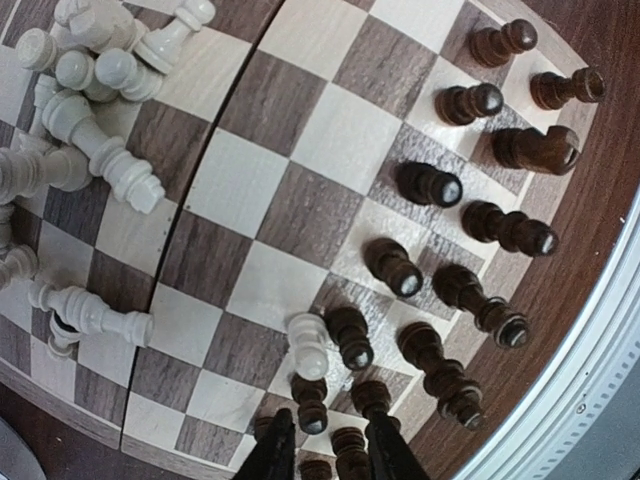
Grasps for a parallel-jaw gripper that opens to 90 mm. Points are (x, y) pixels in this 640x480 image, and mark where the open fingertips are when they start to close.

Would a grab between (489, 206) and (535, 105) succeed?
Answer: No

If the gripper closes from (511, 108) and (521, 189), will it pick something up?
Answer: Yes

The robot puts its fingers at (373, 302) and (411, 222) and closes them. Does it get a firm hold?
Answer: Yes

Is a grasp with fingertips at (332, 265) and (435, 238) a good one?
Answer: Yes

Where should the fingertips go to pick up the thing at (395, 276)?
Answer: [[348, 297], [425, 225]]

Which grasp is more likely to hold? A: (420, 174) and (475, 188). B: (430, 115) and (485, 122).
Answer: B

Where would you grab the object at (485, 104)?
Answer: [[422, 82], [492, 126]]

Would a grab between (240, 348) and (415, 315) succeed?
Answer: No

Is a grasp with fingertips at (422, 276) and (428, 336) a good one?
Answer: No

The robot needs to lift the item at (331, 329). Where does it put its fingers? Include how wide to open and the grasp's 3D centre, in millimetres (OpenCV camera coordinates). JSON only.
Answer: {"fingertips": [[338, 368], [341, 291]], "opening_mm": 34, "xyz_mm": [4, 31, 125]}

